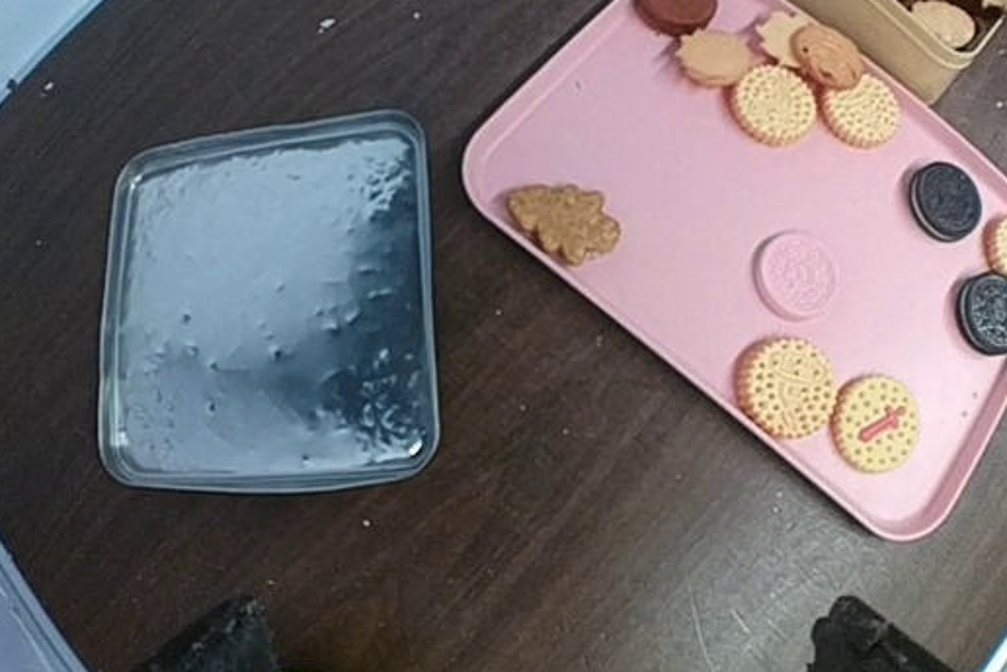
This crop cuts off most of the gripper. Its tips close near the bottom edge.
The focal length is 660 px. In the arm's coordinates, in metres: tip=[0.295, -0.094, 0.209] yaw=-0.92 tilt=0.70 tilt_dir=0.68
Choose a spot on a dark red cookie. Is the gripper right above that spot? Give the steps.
Dark red cookie: pixel (678, 0)
Spot straight below the gripper: (553, 540)
Gap right in the picture ≈ 0.072 m
Gap up in the picture ≈ 0.282 m
Picture right, in the arm's axes = (cos(yaw), sin(yaw)) = (cos(-0.92), sin(-0.92)) = (0.606, -0.796)
Picture up, in the arm's axes = (-sin(yaw), cos(yaw)) = (0.796, 0.606)
Move = gap right * picture right + gap up * picture up = 0.072 * (0.606, -0.796) + 0.282 * (0.796, 0.606) = (0.268, 0.114) m
Goal = tip + move = (0.295, -0.094) + (0.268, 0.114) = (0.563, 0.020) m
Distance to move = sqrt(0.268^2 + 0.114^2) = 0.291 m
Lined up (within 0.02 m)? 0.291 >= 0.02, so no
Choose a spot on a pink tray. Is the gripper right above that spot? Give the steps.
Pink tray: pixel (607, 118)
Spot straight below the gripper: (553, 540)
Gap right in the picture ≈ 0.029 m
Gap up in the picture ≈ 0.210 m
Picture right, in the arm's axes = (cos(yaw), sin(yaw)) = (cos(-0.92), sin(-0.92)) = (0.606, -0.796)
Picture up, in the arm's axes = (-sin(yaw), cos(yaw)) = (0.796, 0.606)
Move = gap right * picture right + gap up * picture up = 0.029 * (0.606, -0.796) + 0.210 * (0.796, 0.606) = (0.185, 0.104) m
Goal = tip + move = (0.295, -0.094) + (0.185, 0.104) = (0.480, 0.010) m
Distance to move = sqrt(0.185^2 + 0.104^2) = 0.212 m
Lined up (within 0.02 m)? 0.212 >= 0.02, so no
